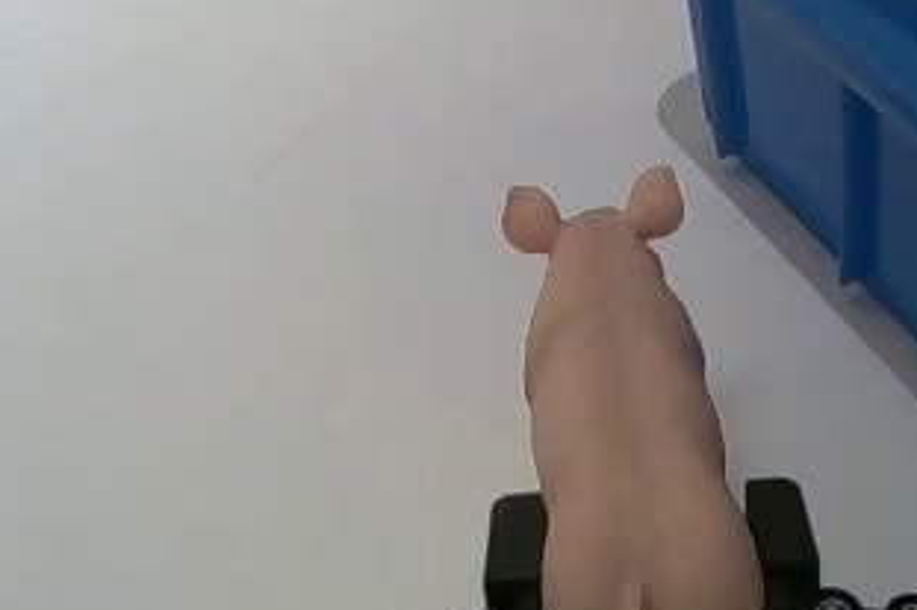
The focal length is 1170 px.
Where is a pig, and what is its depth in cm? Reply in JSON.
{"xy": [650, 558], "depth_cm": 15.2}
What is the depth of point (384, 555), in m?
0.200
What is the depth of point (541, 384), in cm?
17.1
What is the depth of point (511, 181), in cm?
26.4
